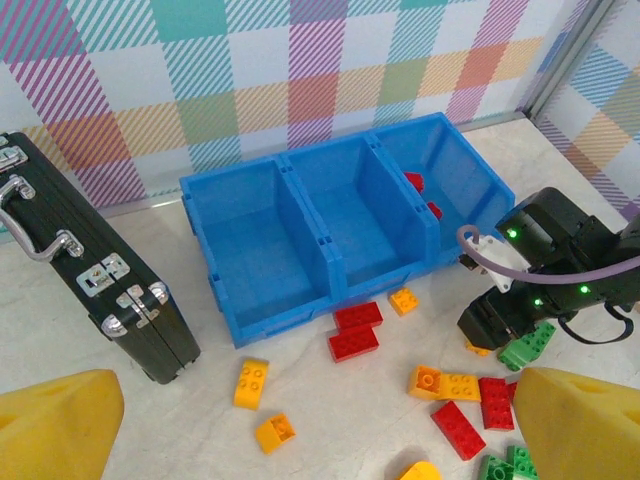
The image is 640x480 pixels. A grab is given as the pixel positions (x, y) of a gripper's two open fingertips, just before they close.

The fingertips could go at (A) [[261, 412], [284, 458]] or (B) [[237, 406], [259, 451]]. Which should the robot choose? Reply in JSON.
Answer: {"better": "A", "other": "slips"}

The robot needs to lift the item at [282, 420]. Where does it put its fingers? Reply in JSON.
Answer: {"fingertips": [[265, 413], [286, 453]]}

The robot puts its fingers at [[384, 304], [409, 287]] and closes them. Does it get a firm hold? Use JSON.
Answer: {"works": false, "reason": "blocked"}

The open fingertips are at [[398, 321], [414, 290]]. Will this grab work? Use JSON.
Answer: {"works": false, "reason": "blocked"}

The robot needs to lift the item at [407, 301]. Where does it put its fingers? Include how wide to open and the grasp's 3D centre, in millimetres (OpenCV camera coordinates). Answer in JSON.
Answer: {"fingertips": [[385, 318], [426, 296]], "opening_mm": 78, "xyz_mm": [139, 100, 593]}

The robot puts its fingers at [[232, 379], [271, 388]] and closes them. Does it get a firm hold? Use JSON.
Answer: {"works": true}

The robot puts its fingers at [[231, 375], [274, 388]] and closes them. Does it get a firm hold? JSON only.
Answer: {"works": true}

